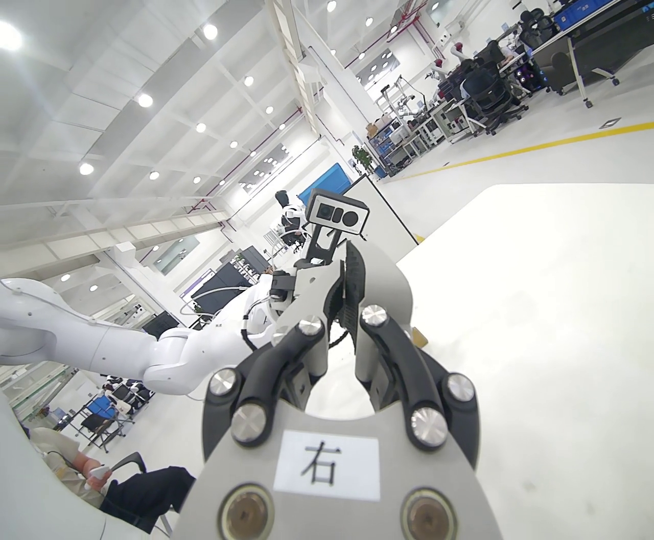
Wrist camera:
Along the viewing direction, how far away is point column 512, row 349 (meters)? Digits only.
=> 0.264
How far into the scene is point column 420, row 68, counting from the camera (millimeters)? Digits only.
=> 5907
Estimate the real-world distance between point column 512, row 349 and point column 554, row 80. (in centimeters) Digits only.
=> 406.7
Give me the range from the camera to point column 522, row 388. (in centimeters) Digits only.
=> 22.5
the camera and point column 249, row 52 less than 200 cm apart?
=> No
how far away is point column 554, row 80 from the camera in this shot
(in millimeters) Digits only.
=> 2661
